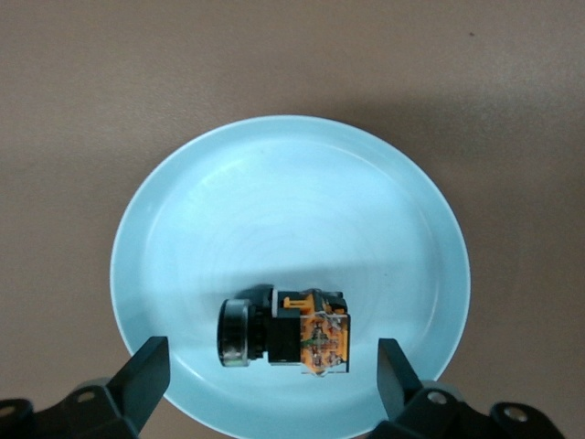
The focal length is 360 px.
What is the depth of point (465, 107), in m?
0.177
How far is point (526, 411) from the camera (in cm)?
9.5
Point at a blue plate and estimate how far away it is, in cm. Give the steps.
Location: (299, 203)
Edge pixels: (111, 277), (469, 277)
Size in pixels = 469 − 111 = 358 px
Physical size ≈ 18.6 cm
Depth = focal length × physical size / size in pixels = 360 × 18.6 / 358 = 18.7 cm
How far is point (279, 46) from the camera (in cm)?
17.2
